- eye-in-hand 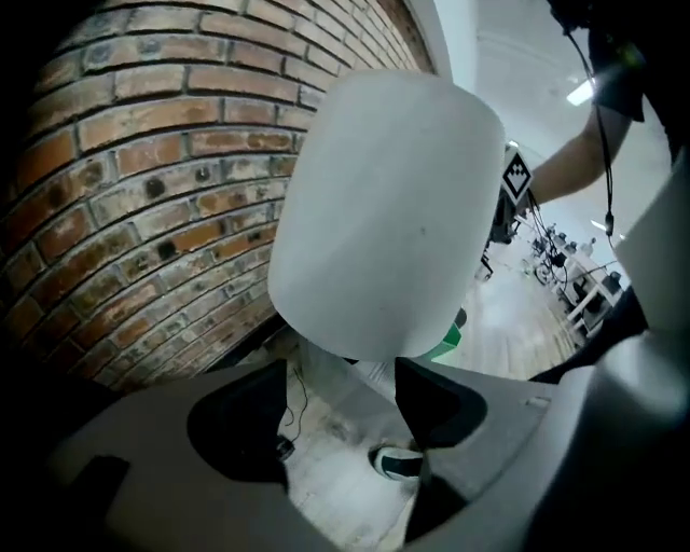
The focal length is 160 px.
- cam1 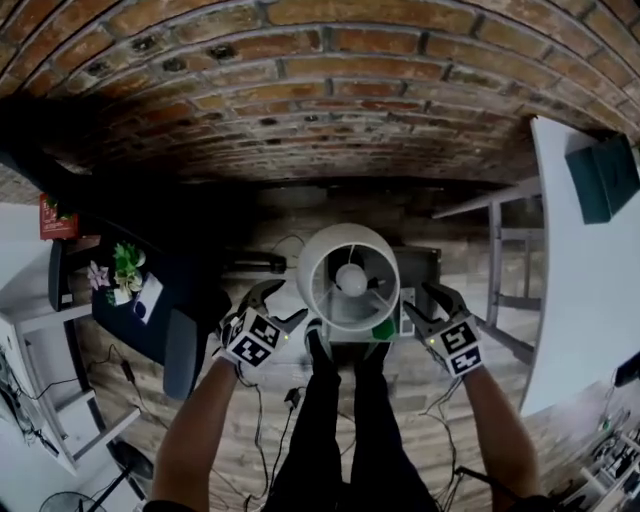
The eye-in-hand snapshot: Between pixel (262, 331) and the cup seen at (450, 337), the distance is 62.2 centimetres.
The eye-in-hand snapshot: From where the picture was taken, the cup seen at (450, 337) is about 28.8 centimetres away.
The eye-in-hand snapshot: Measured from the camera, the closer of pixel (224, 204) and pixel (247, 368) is pixel (247, 368).
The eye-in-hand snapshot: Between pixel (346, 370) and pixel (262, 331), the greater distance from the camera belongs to pixel (262, 331).
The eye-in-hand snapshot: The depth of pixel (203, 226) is 26.3 centimetres.
